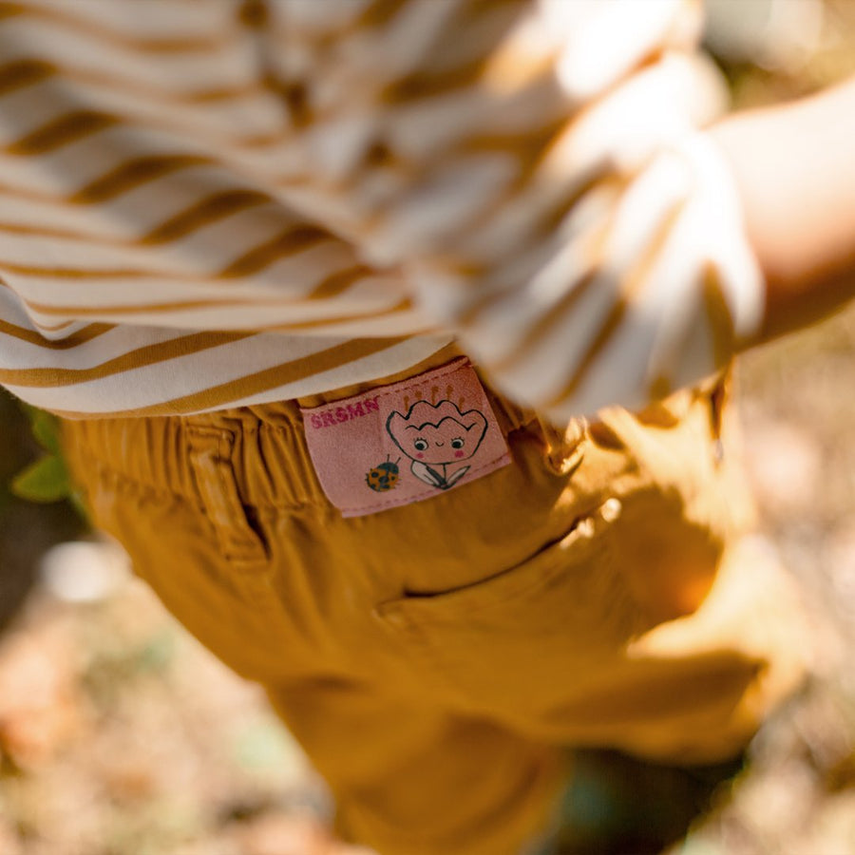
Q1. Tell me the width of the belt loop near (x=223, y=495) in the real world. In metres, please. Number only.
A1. 0.012

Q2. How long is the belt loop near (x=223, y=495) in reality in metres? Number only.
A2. 0.043

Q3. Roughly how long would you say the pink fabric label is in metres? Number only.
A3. 0.053

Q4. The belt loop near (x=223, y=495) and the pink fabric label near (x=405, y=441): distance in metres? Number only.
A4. 0.061

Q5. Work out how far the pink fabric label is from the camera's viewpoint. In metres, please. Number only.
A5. 0.440

